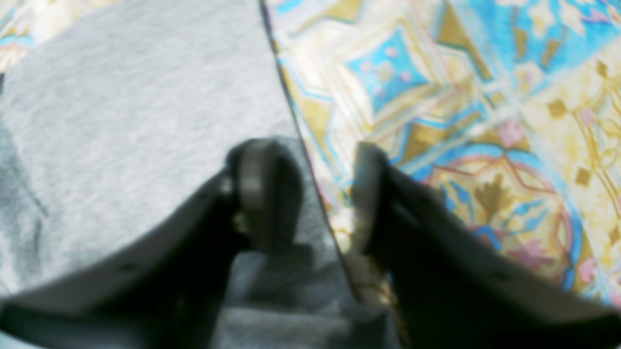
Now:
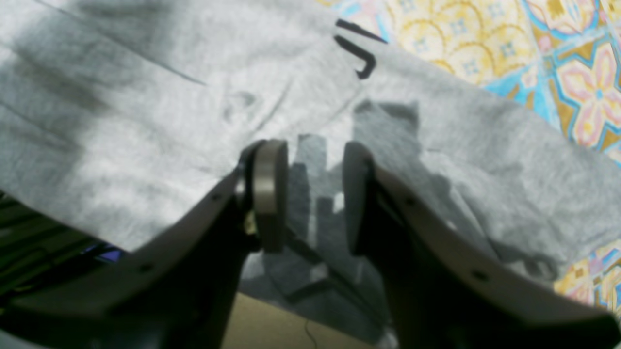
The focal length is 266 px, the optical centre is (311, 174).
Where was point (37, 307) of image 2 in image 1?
on the gripper
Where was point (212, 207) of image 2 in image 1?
on the gripper
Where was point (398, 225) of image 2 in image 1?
on the gripper
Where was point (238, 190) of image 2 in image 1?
on the gripper
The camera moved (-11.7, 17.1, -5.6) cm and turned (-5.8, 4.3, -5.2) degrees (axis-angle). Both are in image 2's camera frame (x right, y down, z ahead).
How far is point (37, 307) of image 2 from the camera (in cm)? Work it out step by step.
In image 1: it moves with the camera, so can't triangulate
Depth ≈ 4.0 cm
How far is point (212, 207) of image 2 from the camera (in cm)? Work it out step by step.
In image 1: it moves with the camera, so can't triangulate
Depth ≈ 7.9 cm
